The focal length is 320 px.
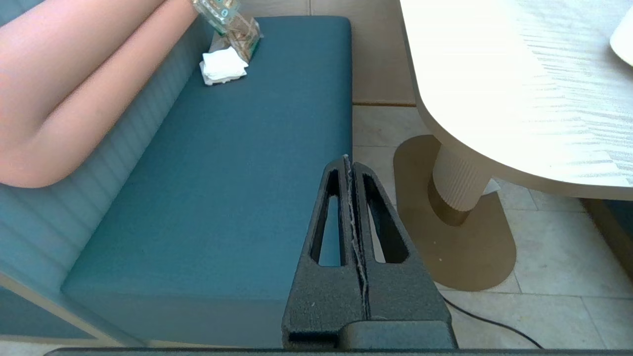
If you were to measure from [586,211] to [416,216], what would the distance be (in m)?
0.628

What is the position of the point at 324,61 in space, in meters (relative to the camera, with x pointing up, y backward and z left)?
(0.406, -1.092, -0.022)

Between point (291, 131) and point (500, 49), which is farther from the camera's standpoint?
point (291, 131)

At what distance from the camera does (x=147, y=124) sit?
842 mm

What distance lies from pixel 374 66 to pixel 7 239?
146.5 cm

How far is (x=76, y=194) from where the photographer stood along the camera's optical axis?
2.039ft

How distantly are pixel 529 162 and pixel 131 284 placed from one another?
0.659 m

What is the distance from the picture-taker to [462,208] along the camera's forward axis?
3.453 feet

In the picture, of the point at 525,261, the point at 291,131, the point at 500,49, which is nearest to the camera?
the point at 500,49

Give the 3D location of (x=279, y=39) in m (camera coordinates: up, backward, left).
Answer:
(0.530, -1.208, 0.142)

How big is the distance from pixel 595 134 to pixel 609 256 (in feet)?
3.201

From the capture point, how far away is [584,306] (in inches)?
37.47

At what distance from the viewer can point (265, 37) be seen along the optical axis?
4.011 feet

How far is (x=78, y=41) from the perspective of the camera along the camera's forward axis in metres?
0.576

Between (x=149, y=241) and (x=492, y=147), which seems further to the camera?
(x=149, y=241)

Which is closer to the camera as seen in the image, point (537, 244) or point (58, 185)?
point (58, 185)

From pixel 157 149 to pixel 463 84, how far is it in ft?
2.360

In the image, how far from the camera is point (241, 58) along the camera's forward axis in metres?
1.078

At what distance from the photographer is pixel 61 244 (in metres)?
0.597

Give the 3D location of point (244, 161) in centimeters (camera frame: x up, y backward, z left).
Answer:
(4.7, -78.1, 17.7)

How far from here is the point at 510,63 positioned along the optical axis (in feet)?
1.606

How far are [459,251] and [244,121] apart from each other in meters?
0.805

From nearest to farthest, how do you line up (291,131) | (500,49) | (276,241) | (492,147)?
(492,147) < (500,49) < (276,241) < (291,131)
